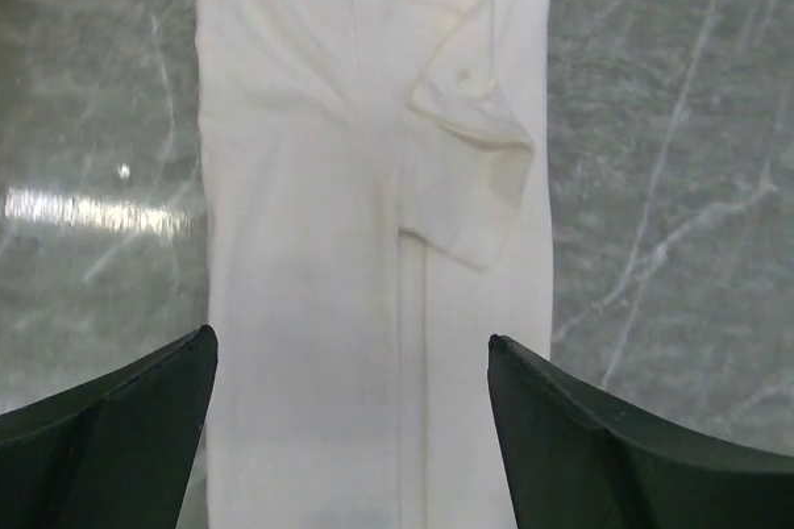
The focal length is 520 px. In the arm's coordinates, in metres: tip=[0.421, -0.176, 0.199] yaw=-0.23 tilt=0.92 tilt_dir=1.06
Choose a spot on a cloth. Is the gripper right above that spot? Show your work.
Cloth: at (374, 91)
Where the gripper would land: (264, 306)
Offset right in the image ≈ 0.072 m
Offset up in the image ≈ 0.142 m
Image right, in the arm's axes = (cos(yaw), sin(yaw)) = (cos(-0.23), sin(-0.23)) = (0.974, -0.228)
Image up, in the arm's axes = (-sin(yaw), cos(yaw)) = (0.228, 0.974)
Move = offset right * image right + offset up * image up = 0.072 * (0.974, -0.228) + 0.142 * (0.228, 0.974) = (0.103, 0.122) m
New position = tip + move = (0.421, -0.176) + (0.103, 0.122) = (0.524, -0.054) m
Distance to move = sqrt(0.103^2 + 0.122^2) = 0.160 m
Lined up (within 0.02 m)? 0.160 >= 0.02, so no
